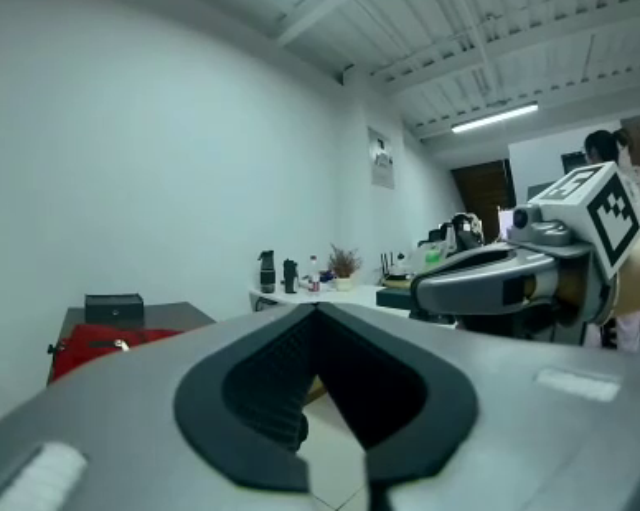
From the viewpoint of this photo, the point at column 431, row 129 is 3.75m away.
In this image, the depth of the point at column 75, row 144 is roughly 0.76m.
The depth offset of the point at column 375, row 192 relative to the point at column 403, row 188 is -0.51m.
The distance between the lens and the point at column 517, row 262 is 0.16m.
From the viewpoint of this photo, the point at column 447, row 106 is 3.15m away.
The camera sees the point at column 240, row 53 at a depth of 1.32m.
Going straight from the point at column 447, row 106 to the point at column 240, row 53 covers 3.27m.
